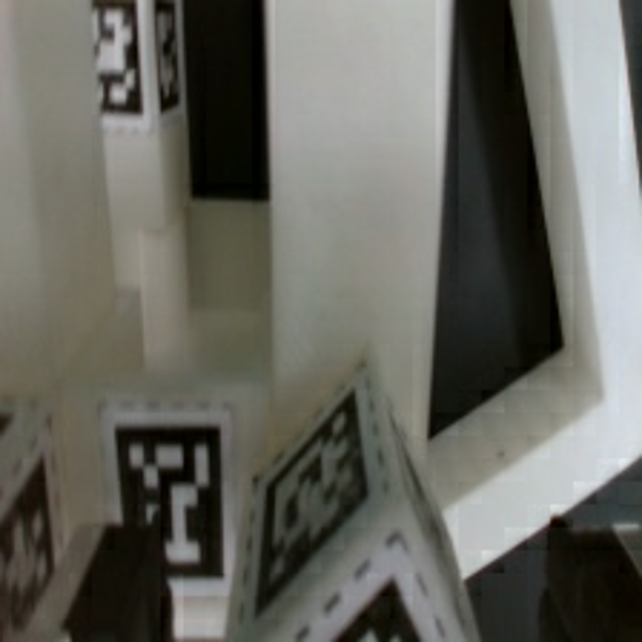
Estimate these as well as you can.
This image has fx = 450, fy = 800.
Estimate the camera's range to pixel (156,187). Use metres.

Around 0.148m.

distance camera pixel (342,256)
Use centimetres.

I'd say 8.2cm.

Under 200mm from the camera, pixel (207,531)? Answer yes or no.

Yes.

